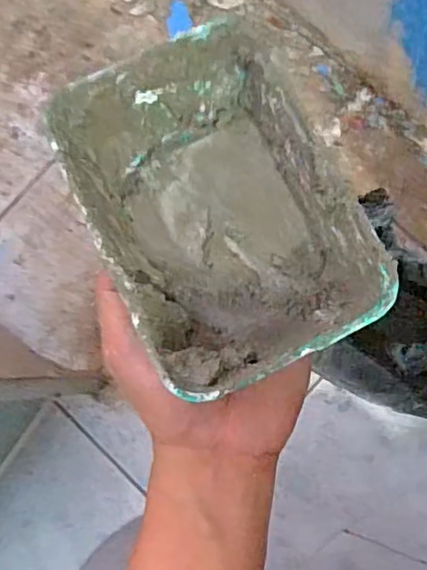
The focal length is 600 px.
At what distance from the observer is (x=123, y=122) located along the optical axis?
1.065 ft

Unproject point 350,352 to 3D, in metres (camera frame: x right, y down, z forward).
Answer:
(0.120, 0.060, 0.505)

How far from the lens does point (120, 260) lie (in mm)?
280

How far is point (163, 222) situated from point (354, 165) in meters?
0.386

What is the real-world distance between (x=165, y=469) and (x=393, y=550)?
0.375m

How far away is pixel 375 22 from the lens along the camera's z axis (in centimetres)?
55.4

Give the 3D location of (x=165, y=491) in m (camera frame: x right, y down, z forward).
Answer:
(-0.022, 0.099, 0.285)

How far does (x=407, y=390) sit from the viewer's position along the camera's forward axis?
48.4 cm

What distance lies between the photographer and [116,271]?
0.272 m

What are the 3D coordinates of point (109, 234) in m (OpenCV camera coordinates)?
(-0.046, -0.022, 0.284)

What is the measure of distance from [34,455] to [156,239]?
14.31 inches

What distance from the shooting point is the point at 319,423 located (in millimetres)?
592

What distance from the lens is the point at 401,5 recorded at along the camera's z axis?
0.507 m

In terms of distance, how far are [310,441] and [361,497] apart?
0.242 ft

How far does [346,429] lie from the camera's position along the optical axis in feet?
1.920

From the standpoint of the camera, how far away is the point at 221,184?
12.79 inches

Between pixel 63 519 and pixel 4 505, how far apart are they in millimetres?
64
